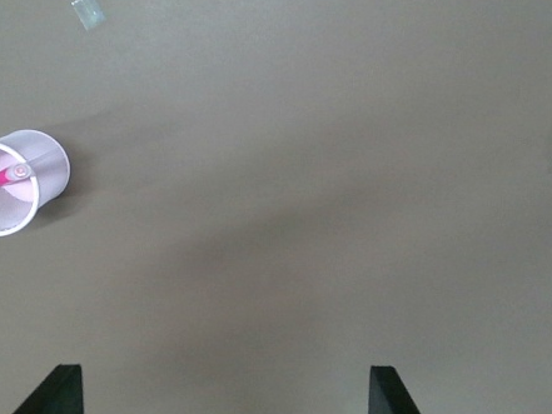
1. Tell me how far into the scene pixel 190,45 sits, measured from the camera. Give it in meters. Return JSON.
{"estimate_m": 0.495}
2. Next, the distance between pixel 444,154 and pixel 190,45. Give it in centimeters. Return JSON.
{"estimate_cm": 30.4}
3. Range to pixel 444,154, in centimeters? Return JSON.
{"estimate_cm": 55.0}
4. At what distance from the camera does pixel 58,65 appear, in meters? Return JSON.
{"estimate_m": 0.490}
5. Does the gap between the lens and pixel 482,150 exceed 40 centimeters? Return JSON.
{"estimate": true}
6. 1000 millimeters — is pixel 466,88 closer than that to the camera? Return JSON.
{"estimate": true}
